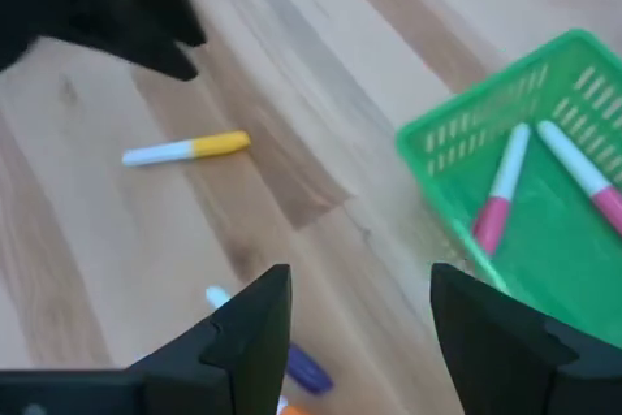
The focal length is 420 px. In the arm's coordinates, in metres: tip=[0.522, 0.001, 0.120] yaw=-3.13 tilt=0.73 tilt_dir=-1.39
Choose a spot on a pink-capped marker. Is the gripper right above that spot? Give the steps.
Pink-capped marker: at (618, 211)
Going straight down, the gripper lands at: (375, 321)
Error right in the image ≈ 0.128 m
Error up in the image ≈ 0.052 m
Image right, in the arm's axes = (cos(yaw), sin(yaw)) = (cos(-3.13), sin(-3.13)) = (-1.000, -0.012)
Image up, in the arm's axes = (-sin(yaw), cos(yaw)) = (0.012, -1.000)
Move = error right × image right + error up × image up = 0.128 × (-1.000, -0.012) + 0.052 × (0.012, -1.000) = (-0.127, -0.054) m
Goal = tip + move = (0.522, 0.001) + (-0.127, -0.054) = (0.395, -0.053) m
Length of the move = √((-0.127)² + (-0.054)²) = 0.138 m
Lined up (within 0.02 m)? 0.138 ≥ 0.02, so no
